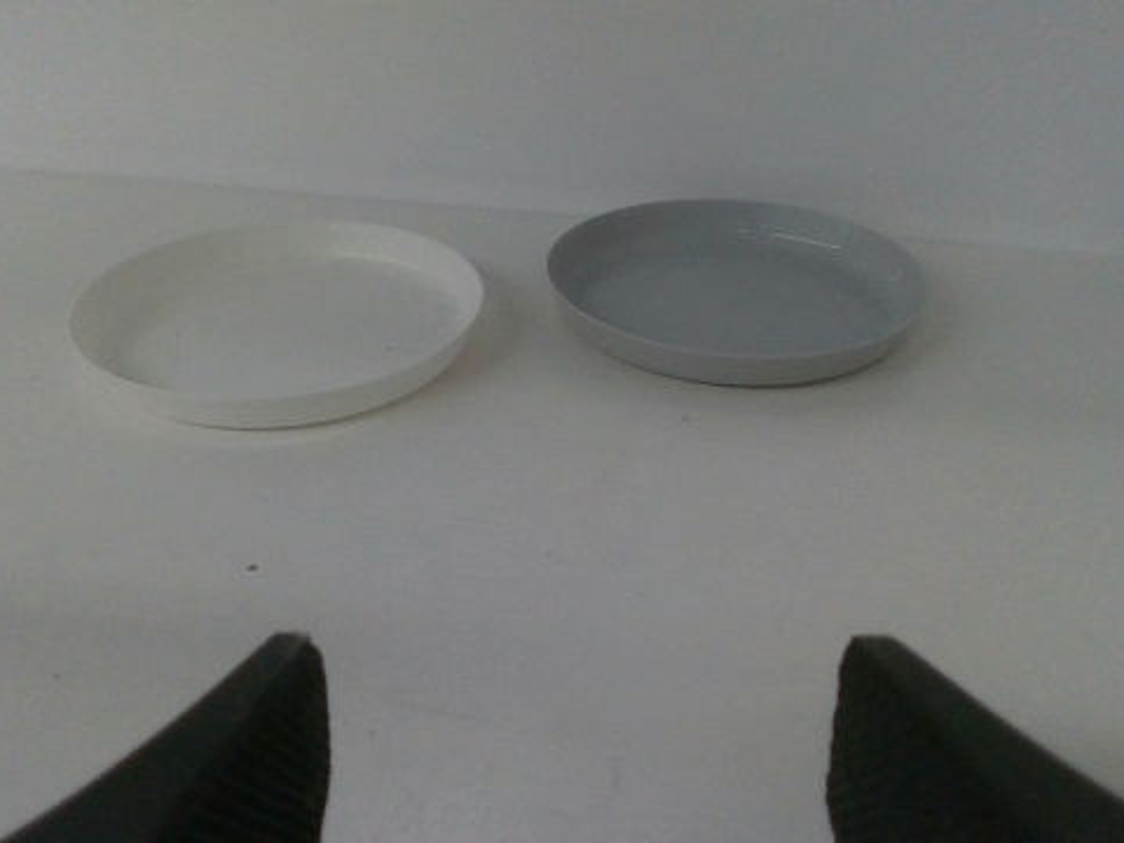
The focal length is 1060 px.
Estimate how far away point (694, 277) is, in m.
0.557
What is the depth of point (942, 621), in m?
0.344
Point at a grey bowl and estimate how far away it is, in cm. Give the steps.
Position in the image: (736, 293)
Endpoints: (558, 292), (923, 292)
Apparent size = 923 − 558 = 365 px
Physical size ≈ 17.5 cm
Depth = focal length × physical size ÷ apparent size = 1060 × 17.5 ÷ 365 = 50.8 cm
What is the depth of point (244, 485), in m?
0.398
